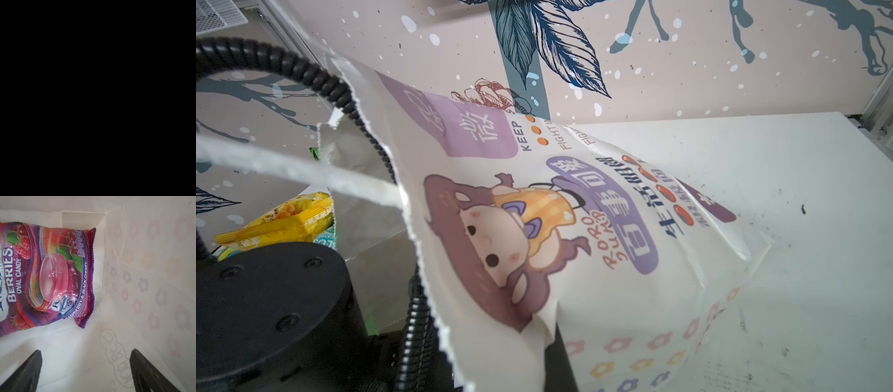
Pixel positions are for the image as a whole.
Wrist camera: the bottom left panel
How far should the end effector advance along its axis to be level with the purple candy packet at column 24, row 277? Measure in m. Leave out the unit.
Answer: 0.047
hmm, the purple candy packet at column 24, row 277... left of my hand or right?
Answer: left
